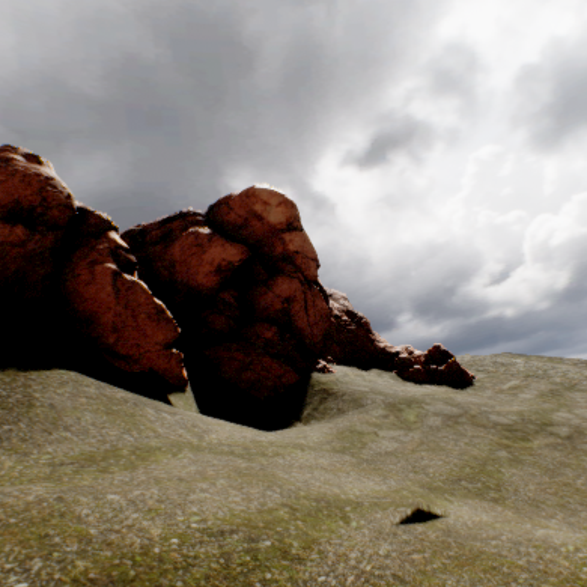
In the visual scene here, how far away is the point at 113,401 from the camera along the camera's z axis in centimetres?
931

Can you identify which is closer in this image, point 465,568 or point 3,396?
point 465,568

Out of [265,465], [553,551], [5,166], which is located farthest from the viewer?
[5,166]

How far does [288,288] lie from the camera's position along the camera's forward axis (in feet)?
64.7

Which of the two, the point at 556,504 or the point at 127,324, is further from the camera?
the point at 127,324

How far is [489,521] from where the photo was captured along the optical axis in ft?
21.4

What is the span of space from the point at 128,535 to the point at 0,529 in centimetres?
114

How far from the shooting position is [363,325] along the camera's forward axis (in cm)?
2267

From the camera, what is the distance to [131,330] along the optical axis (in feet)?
39.0

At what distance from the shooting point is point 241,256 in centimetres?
1967

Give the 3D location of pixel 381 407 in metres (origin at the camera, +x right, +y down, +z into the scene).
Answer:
(2.72, 3.51, 14.21)

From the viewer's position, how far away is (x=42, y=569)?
4.08 m

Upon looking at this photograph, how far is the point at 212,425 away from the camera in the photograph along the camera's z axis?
10459 millimetres

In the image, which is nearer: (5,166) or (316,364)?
(5,166)

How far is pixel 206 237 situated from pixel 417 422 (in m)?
11.2

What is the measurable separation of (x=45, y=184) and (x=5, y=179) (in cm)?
77

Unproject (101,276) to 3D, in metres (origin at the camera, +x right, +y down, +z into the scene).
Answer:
(-4.39, -0.31, 11.87)

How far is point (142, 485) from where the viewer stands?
5.90 m

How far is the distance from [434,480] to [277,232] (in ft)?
45.2

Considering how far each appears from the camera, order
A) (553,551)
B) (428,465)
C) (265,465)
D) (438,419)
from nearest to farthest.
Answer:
(553,551)
(265,465)
(428,465)
(438,419)

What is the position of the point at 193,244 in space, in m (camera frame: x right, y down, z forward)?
(-3.81, -1.78, 19.73)

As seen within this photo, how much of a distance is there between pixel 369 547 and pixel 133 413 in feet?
18.7

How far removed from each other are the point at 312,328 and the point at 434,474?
11.6 m
